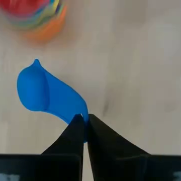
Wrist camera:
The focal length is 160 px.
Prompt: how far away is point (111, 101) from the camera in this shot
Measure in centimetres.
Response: 23.9 cm

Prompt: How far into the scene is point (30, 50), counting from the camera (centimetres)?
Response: 23.8 cm

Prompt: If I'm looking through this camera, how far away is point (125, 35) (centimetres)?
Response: 24.1 cm

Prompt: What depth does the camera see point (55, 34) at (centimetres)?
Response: 23.8 cm

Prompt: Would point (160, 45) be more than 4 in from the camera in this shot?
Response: yes

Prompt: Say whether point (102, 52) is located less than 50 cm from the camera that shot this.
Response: yes

